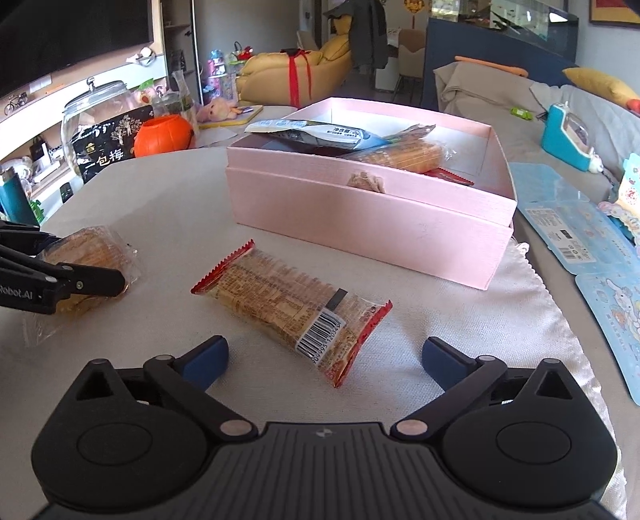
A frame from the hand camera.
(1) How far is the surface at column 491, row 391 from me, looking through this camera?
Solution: 0.071 m or so.
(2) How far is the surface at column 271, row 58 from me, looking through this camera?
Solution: 1.395 m or so.
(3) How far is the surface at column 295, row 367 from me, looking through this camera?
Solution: 0.144 m or so.
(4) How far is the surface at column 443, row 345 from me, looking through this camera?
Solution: 0.112 m or so.
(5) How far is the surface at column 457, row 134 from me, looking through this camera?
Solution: 0.285 m or so.
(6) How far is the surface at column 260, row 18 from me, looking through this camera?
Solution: 2.908 m or so.
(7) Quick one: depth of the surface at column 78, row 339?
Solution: It's 0.147 m away.
